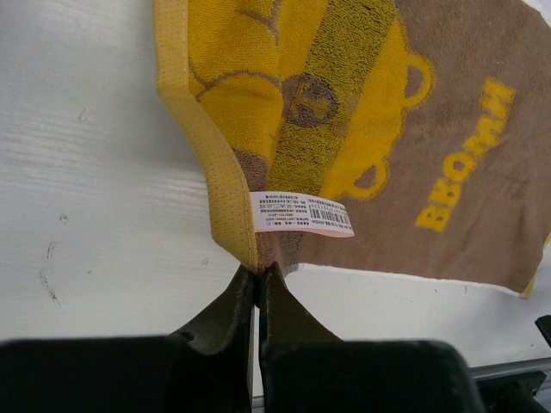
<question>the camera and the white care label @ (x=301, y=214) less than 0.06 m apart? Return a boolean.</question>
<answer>false</answer>
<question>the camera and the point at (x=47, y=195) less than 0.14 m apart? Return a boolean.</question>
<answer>false</answer>
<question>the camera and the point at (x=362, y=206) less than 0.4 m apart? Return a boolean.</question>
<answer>true</answer>
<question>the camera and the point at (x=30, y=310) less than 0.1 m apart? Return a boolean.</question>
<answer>false</answer>
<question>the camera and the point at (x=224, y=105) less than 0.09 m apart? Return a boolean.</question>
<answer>false</answer>
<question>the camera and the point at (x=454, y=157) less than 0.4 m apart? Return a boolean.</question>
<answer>true</answer>
